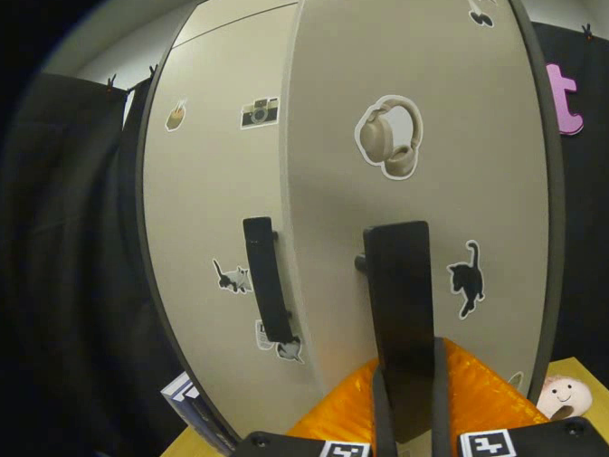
| point (x=578, y=211) distance from lens (centimeters) | 55.0 |
| point (x=600, y=158) to point (x=596, y=242) dist (centimeters) | 31.3 |
| point (x=597, y=160) z-depth (centimeters) | 51.0 |
